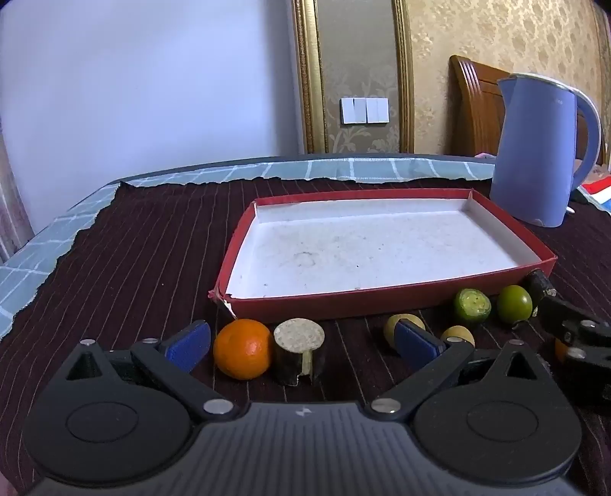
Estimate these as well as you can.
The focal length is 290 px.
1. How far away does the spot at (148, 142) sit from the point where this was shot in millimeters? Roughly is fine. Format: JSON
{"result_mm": 862}
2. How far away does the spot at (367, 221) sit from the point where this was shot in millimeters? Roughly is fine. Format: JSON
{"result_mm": 358}
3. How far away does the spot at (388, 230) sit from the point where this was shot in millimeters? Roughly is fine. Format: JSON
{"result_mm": 336}
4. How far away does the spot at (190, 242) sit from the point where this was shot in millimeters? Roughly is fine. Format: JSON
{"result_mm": 355}
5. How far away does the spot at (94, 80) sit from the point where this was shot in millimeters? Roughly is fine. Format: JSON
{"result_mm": 685}
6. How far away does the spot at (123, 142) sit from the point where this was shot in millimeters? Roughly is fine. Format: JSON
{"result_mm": 837}
